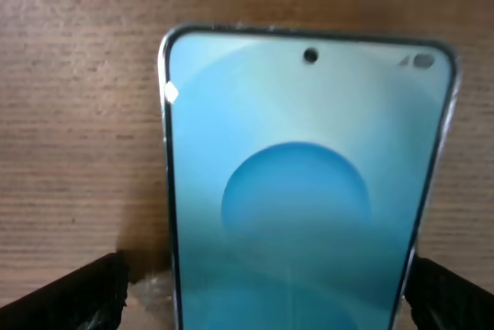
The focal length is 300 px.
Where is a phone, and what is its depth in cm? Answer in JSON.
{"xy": [306, 113], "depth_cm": 7.3}
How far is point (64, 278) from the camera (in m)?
0.07
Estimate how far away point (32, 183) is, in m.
0.09
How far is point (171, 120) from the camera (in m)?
0.07
